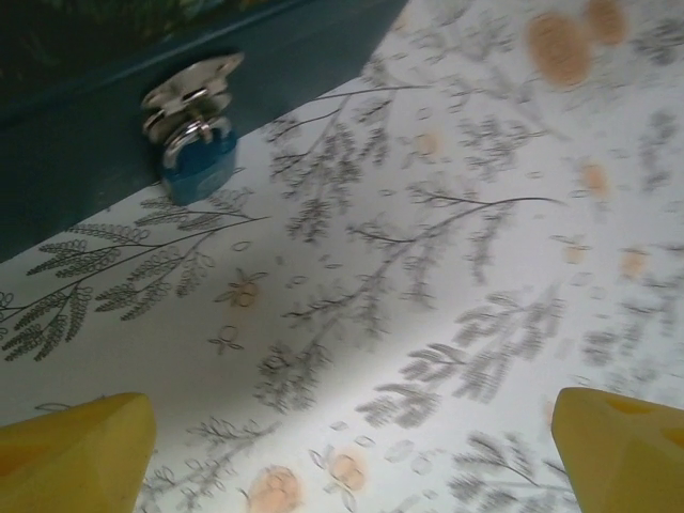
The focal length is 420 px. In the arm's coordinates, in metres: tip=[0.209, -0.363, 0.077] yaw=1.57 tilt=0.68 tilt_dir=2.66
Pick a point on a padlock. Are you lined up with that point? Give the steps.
Padlock: pixel (198, 160)
Where the gripper would land if lowered vertically: (295, 376)
Offset right in the image ≈ -0.035 m
Offset up in the image ≈ 0.066 m
Image right, in the arm's axes = (cos(yaw), sin(yaw)) = (cos(1.57), sin(1.57)) = (0.001, 1.000)
Image up, in the arm's axes = (-sin(yaw), cos(yaw)) = (-1.000, 0.001)
Move = offset right × image right + offset up × image up = -0.035 × (0.001, 1.000) + 0.066 × (-1.000, 0.001) = (-0.066, -0.035) m
New position = tip + move = (0.209, -0.363) + (-0.066, -0.035) = (0.143, -0.398) m
Length of the move = √((-0.066)² + (-0.035)²) = 0.075 m
Lined up (within 0.02 m)? 0.075 ≥ 0.02, so no
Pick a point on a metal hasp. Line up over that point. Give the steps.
Metal hasp: pixel (192, 91)
Where the gripper would land if lowered vertically: (295, 376)
Offset right in the image ≈ -0.037 m
Offset up in the image ≈ 0.070 m
Image right, in the arm's axes = (cos(yaw), sin(yaw)) = (cos(1.57), sin(1.57)) = (0.001, 1.000)
Image up, in the arm's axes = (-sin(yaw), cos(yaw)) = (-1.000, 0.001)
Move = offset right × image right + offset up × image up = -0.037 × (0.001, 1.000) + 0.070 × (-1.000, 0.001) = (-0.070, -0.037) m
New position = tip + move = (0.209, -0.363) + (-0.070, -0.037) = (0.139, -0.400) m
Length of the move = √((-0.070)² + (-0.037)²) = 0.079 m
Lined up before the move (within 0.02 m)? 0.079 ≥ 0.02, so no
